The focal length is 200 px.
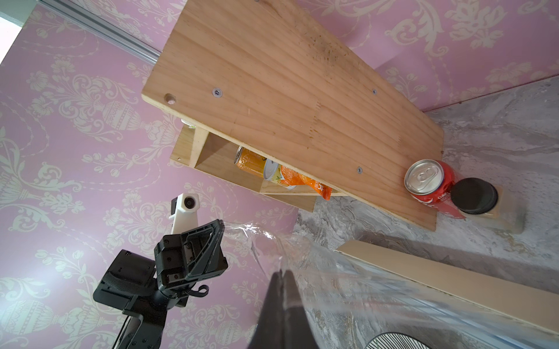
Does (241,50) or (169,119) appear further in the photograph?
(169,119)

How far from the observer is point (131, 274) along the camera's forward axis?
314mm

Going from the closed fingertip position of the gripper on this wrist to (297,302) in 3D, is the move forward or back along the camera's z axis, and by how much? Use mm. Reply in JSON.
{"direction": "back", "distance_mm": 21}

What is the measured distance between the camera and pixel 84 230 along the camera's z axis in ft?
1.833

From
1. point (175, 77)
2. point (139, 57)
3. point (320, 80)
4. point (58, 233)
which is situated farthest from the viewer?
point (139, 57)

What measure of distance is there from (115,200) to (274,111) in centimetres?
62.3

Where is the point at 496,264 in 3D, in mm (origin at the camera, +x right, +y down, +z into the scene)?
(313, 126, 283)

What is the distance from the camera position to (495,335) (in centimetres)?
25.7

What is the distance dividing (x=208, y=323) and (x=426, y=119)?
34.15 inches

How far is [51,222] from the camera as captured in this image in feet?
1.734

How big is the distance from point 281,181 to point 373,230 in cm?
26.4

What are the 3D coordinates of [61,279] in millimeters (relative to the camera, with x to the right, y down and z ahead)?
(-600, 278, 537)

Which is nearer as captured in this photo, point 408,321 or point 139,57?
point 408,321

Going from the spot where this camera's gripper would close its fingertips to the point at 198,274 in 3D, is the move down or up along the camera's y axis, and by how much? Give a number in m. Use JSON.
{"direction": "down", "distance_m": 0.095}

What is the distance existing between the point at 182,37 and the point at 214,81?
0.152ft

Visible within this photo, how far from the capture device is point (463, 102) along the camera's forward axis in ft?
1.287

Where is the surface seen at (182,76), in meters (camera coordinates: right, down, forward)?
(-0.094, -0.086, 0.190)

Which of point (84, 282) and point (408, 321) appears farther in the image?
point (84, 282)

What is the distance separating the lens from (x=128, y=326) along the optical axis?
1.081 ft

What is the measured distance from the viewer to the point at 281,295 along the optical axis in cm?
7.7

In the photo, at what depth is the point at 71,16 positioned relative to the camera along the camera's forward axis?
0.537 meters

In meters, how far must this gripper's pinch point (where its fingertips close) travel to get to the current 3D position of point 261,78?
0.204

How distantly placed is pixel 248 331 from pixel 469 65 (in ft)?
3.180

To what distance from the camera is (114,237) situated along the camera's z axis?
58.8cm

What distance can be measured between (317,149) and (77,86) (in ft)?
2.342

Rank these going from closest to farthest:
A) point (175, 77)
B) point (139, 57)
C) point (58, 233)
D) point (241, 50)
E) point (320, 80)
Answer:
1. point (175, 77)
2. point (241, 50)
3. point (320, 80)
4. point (58, 233)
5. point (139, 57)

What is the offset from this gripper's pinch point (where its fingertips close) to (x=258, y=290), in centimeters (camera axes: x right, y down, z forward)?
(-8.4, 39.0, 68.2)
